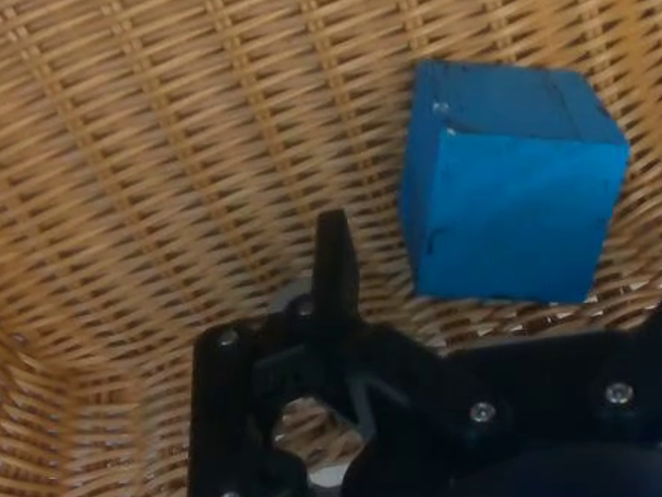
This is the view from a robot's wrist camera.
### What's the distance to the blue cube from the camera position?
Around 23.6 centimeters.

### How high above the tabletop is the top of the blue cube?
Around 6.2 centimeters.

